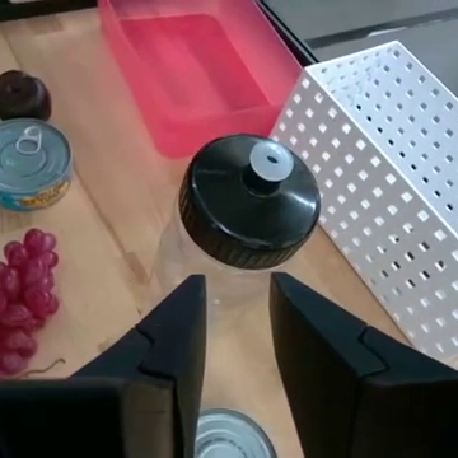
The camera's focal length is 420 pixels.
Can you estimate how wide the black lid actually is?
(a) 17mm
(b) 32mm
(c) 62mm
c

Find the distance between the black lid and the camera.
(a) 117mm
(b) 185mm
b

